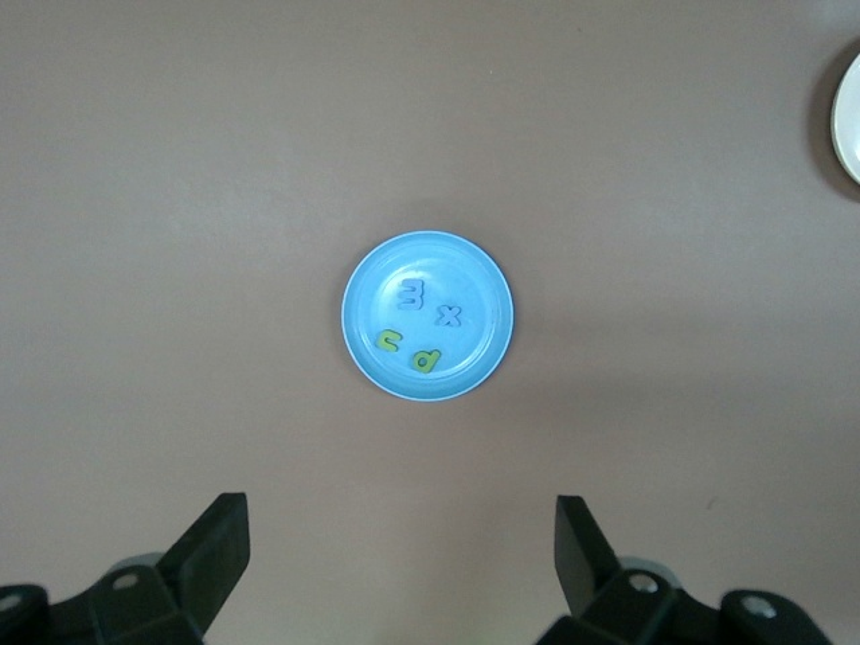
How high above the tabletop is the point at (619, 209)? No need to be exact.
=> 0 in
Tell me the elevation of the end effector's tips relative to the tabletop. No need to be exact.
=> 19 in
